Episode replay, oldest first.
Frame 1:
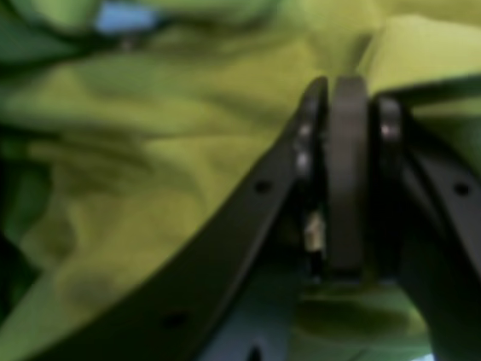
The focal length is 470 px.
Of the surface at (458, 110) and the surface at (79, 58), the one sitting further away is the surface at (79, 58).
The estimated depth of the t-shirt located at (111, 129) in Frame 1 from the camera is 0.144 m.
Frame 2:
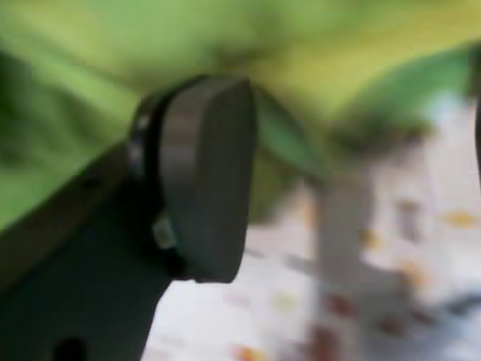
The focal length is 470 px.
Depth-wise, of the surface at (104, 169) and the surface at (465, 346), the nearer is the surface at (104, 169).
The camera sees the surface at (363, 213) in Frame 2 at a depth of 0.159 m.
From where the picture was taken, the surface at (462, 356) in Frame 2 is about 0.149 m away.
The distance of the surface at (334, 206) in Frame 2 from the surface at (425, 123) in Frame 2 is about 0.044 m.
